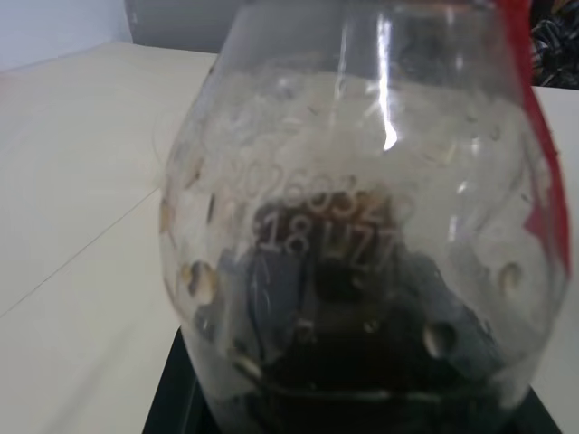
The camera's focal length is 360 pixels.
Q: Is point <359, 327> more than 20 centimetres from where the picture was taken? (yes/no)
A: no
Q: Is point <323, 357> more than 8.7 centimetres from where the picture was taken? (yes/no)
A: no
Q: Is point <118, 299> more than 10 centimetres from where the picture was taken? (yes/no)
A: yes
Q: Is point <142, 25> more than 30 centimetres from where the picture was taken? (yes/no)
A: yes
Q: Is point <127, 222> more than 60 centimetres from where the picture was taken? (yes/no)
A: no
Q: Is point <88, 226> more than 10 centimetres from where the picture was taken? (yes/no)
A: yes
